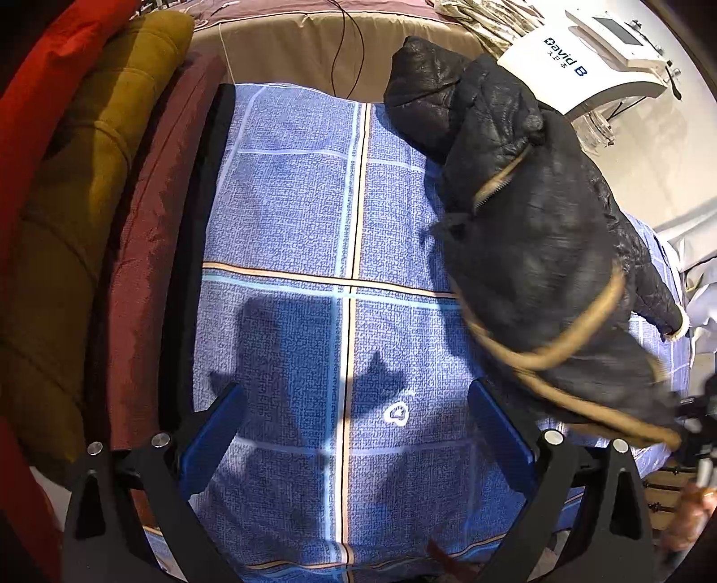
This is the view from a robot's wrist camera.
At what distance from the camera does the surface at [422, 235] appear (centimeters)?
24.9 centimeters.
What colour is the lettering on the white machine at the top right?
Dark blue
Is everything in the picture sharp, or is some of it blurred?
The lower part of the dark jacket is blurred by motion, while the cloth beneath it looks fairly sharp.
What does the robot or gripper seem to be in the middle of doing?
Handling a jacket, perhaps to fold it
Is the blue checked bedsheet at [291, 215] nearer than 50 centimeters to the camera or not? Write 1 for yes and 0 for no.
1
